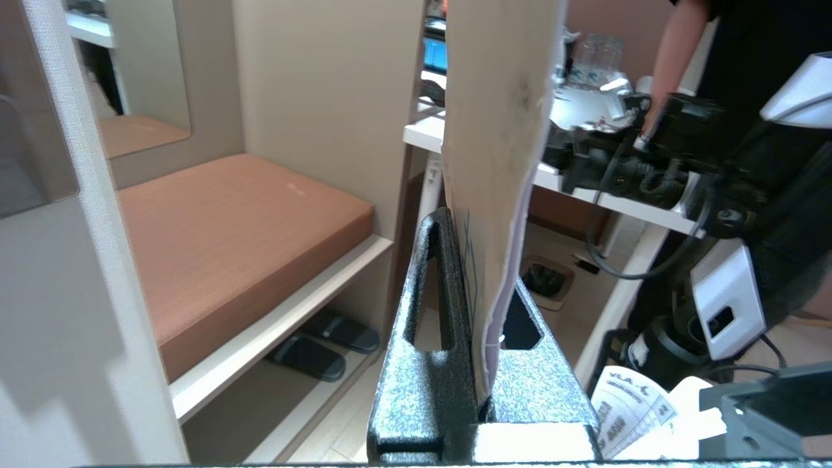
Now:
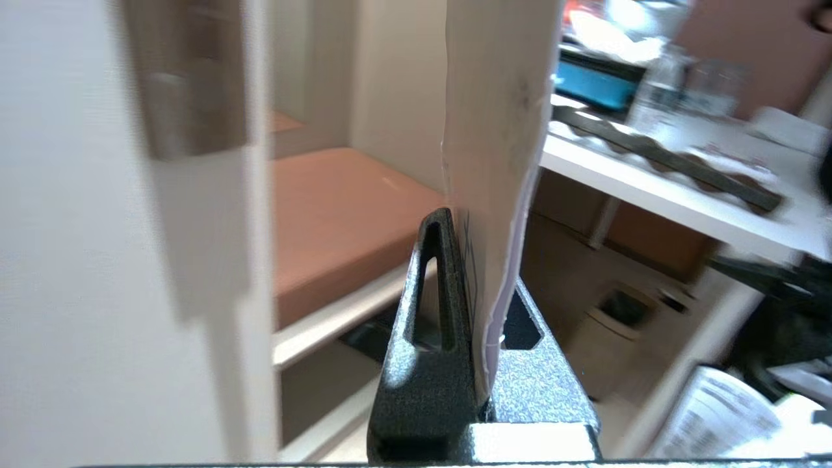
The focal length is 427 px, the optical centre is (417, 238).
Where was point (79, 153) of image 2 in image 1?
out of view
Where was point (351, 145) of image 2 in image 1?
[248, 151]
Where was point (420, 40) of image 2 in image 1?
[306, 34]
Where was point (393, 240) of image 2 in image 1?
[306, 251]
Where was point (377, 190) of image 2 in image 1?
[282, 198]
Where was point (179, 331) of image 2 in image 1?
[25, 422]
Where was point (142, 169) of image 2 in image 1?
out of view
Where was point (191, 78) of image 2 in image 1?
out of view
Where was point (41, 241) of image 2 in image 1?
out of view
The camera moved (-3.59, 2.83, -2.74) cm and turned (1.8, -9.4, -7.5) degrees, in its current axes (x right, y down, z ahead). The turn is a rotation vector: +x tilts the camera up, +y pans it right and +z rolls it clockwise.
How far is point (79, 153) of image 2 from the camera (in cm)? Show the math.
Same point in image 1: out of view, so can't triangulate
Depth by eye ≈ 26.6 cm
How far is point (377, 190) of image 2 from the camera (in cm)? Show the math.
Same point in image 1: (282, 198)
Lens distortion: small
Without the rotation = (282, 198) rotated by (-1.8, 9.4, 7.5) degrees = (361, 201)
Parallax in x = 361 − 377 = -16 px
Pixels from centre = 361 − 417 = -56 px
Depth = (focal length × move right − pixels from centre × move ahead) ÷ parallax = (427 × (-3.59) − (-56) × (-2.74)) ÷ (-16) = (-1532.93 − 153.44) ÷ (-16) = -1686.37 ÷ (-16) = 105.4 cm
